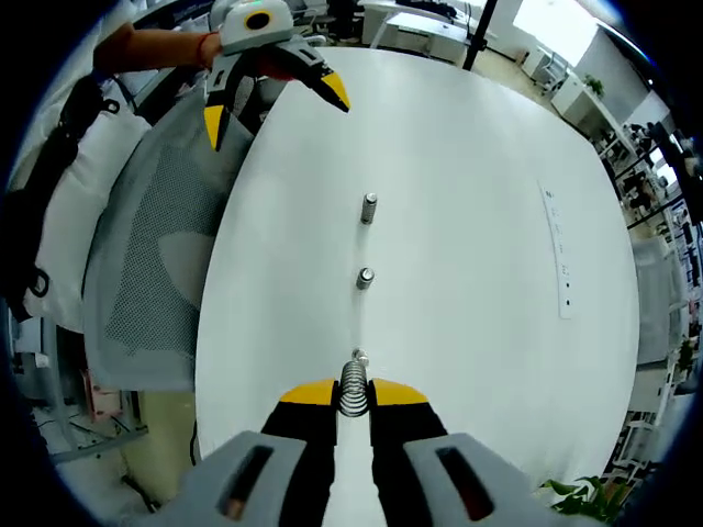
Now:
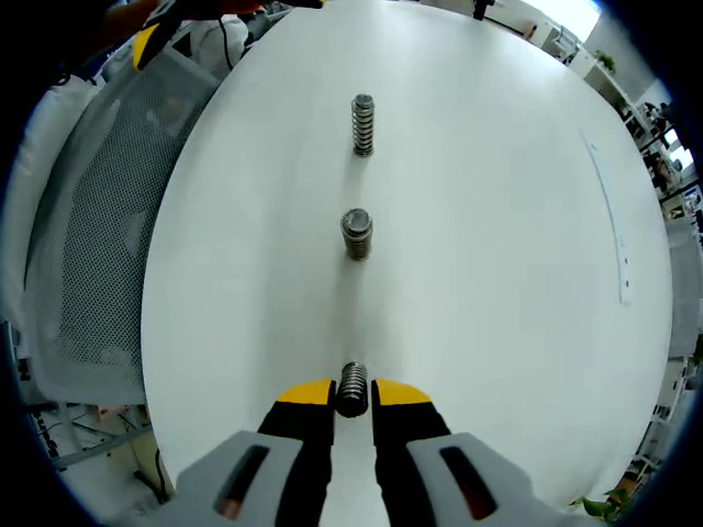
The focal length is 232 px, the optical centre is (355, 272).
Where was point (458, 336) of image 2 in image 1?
[422, 337]
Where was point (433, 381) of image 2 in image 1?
[407, 364]
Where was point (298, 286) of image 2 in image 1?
[326, 307]
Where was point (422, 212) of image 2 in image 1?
[401, 263]
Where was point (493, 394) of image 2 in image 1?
[448, 376]
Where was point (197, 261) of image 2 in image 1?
[252, 289]
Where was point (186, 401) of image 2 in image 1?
[236, 388]
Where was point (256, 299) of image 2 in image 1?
[299, 315]
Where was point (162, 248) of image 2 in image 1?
[218, 277]
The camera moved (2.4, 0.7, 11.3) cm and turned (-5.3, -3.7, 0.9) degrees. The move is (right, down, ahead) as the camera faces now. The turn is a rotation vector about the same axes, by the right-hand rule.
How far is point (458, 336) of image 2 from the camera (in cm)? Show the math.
In image 1: (422, 337)
Lens distortion: too large to triangulate
Depth by eye ≈ 15.0 cm
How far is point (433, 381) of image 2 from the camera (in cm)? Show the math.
In image 1: (407, 364)
Lens distortion: too large to triangulate
Depth by eye ≈ 14.6 cm
